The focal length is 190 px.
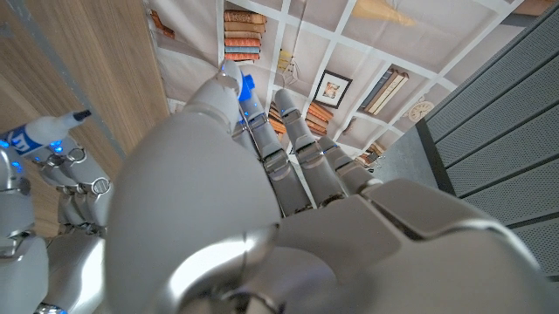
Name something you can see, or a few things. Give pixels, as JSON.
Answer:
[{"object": "pen cap", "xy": [246, 87]}]

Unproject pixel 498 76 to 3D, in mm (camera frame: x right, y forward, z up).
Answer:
(1197, 1045, 422)

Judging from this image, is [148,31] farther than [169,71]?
No

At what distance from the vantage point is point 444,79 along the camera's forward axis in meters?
0.541

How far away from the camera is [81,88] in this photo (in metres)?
0.374

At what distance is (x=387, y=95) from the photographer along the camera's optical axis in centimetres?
61.0

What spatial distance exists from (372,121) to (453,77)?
0.768 feet

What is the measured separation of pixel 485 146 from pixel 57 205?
1672mm

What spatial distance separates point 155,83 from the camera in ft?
1.990

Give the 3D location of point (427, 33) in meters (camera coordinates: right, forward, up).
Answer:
(0.358, 0.458, 0.278)

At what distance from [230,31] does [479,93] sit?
1.427 meters

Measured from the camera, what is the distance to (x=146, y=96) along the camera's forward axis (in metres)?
0.578

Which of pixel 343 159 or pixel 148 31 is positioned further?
pixel 148 31

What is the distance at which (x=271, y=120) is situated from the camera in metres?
0.767

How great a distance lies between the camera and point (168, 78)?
65.2cm

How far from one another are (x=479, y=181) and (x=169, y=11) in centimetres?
150.3

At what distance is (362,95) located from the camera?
622 millimetres

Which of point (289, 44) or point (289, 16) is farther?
point (289, 44)
